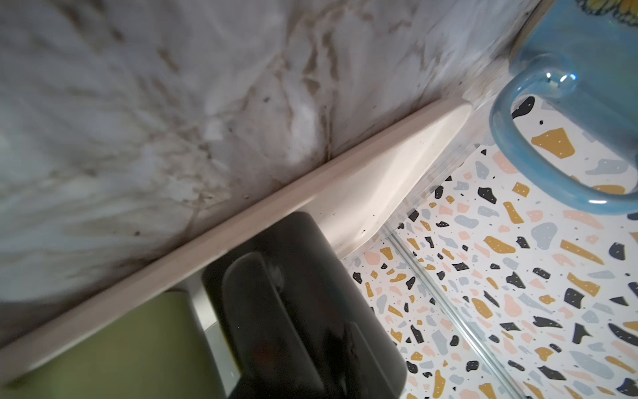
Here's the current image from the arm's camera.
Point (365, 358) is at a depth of 7.2 centimetres.
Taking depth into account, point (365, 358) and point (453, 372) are 93.5 centimetres apart.
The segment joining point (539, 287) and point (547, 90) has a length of 56.7 centimetres.
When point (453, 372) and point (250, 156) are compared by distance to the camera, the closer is point (250, 156).
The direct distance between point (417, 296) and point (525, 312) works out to 31.2 centimetres.
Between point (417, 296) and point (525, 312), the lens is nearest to point (525, 312).
